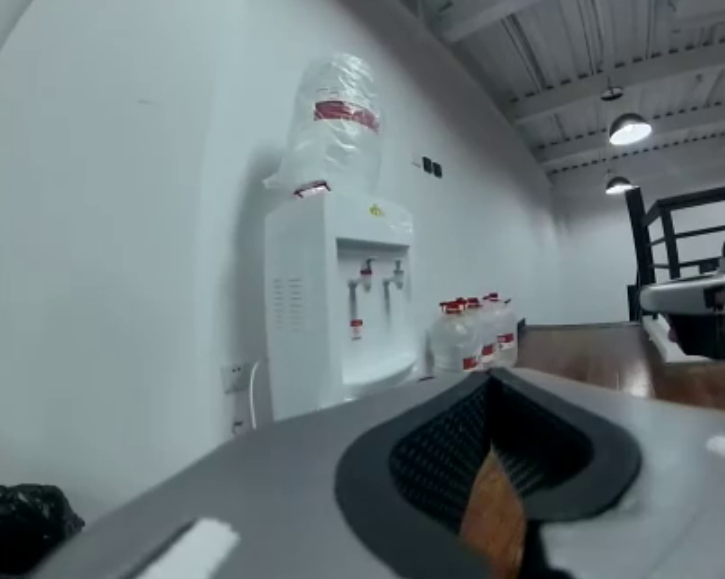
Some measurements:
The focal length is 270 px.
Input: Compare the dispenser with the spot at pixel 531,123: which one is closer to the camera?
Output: the dispenser
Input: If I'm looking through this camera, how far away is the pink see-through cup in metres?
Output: I can't find the pink see-through cup in this picture.
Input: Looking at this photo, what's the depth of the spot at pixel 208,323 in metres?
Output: 0.78 metres
